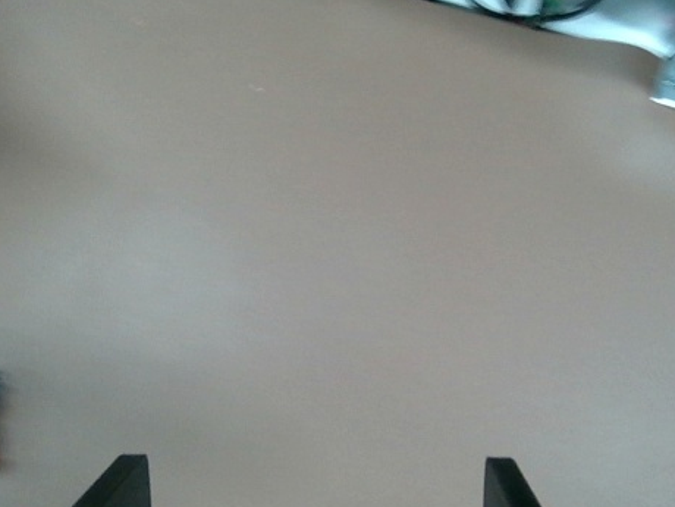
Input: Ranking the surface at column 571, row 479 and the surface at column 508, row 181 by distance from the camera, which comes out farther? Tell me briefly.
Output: Looks like the surface at column 508, row 181.
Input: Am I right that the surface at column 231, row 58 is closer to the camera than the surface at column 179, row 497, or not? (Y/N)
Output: N
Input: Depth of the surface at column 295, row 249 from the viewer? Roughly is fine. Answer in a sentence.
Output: It's roughly 463 millimetres from the lens.
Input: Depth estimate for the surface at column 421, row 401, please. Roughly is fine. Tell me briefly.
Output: Somewhere near 420 millimetres.
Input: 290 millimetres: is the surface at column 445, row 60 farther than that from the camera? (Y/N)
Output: Y
